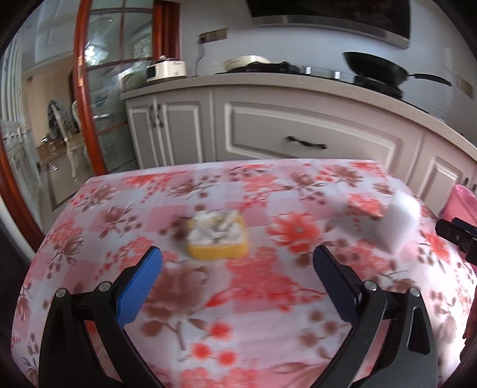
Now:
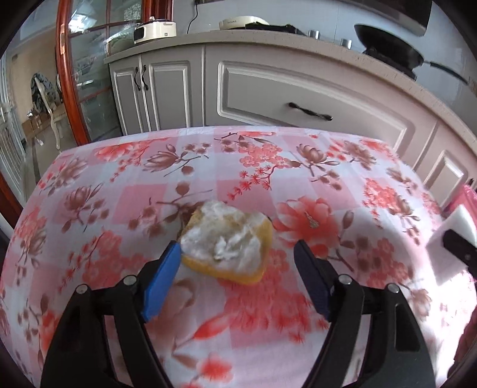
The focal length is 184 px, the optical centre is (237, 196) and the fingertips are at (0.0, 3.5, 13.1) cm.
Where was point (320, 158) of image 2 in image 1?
[309, 182]
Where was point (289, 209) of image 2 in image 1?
[280, 220]
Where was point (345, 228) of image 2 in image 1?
[327, 232]
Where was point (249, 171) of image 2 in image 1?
[251, 194]
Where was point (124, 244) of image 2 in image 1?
[155, 245]
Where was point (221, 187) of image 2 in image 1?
[229, 207]
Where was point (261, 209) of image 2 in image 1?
[259, 221]
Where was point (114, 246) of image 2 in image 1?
[147, 246]
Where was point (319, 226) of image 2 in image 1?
[304, 231]
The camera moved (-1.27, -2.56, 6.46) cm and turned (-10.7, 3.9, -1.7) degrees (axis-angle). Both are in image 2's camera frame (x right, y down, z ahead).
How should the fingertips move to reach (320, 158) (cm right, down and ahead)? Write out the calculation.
In image 1: (309, 182)
Lens distortion: too large to triangulate
Depth by eye ≈ 25.7 cm
Right of the camera ≈ 12.6 cm
Down from the camera ≈ -5.7 cm
From the fingertips = (right, down, depth) - fingertips = (12.6, -5.7, 25.7) - (0.0, 3.5, 13.1) = (12.6, -9.2, 12.6) cm
Between the fingers? no
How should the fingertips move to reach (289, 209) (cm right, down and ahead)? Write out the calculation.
In image 1: (280, 220)
Lens distortion: small
Corrected for the turn = (280, 220) rotated by (10.7, -3.9, 1.7) degrees = (266, 186)
Shift in x = 266 - 289 = -23 px
Pixels from centre = 266 - 237 = 29 px
Depth = (focal length · move right - pixels from centre · move ahead) / shift = (184 · (-1.27) - 29 · 6.46) / (-23) = (-233.68 - 187.34) / (-23) = -421.02 / (-23) = 18.3 cm
Right of the camera ≈ 5.3 cm
Down from the camera ≈ 1.4 cm
From the fingertips = (right, down, depth) - fingertips = (5.3, 1.4, 18.3) - (0.0, 3.5, 13.1) = (5.3, -2.1, 5.2) cm
Between the fingers? no
